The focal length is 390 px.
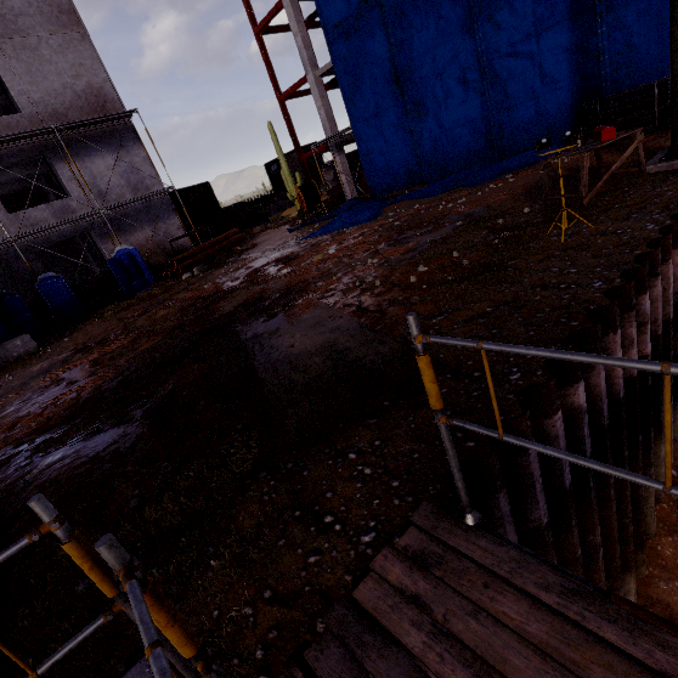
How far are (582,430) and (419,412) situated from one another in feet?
5.64

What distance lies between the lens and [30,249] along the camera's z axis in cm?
1958

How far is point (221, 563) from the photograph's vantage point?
2770 millimetres

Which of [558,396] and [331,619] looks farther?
[558,396]

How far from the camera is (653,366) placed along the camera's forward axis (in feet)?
3.88

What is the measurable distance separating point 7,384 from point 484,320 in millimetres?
12683

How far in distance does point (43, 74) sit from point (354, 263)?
2082 centimetres

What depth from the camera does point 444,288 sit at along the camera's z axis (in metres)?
6.07

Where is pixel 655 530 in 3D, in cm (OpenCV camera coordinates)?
(517, 312, 631)

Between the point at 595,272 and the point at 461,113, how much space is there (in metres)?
15.1

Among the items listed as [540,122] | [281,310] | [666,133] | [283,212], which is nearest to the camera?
[281,310]

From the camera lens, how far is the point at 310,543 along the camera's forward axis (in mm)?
2673

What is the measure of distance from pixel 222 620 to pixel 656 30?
1747 centimetres

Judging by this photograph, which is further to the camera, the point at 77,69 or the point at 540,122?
the point at 77,69

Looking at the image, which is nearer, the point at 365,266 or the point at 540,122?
the point at 365,266

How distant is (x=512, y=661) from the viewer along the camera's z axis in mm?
1691

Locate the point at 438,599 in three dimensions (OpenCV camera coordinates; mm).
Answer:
(518, 1363, 2023)

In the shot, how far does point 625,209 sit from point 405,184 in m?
15.4

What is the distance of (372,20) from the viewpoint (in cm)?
1765

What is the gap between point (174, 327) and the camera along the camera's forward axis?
10572 mm

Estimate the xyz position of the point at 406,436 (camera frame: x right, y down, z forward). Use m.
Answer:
(0.58, 0.84, 3.35)

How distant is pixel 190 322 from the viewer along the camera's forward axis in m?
10.3

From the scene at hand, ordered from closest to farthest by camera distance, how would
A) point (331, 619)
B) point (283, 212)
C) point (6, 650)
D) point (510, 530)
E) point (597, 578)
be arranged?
point (6, 650), point (331, 619), point (510, 530), point (597, 578), point (283, 212)
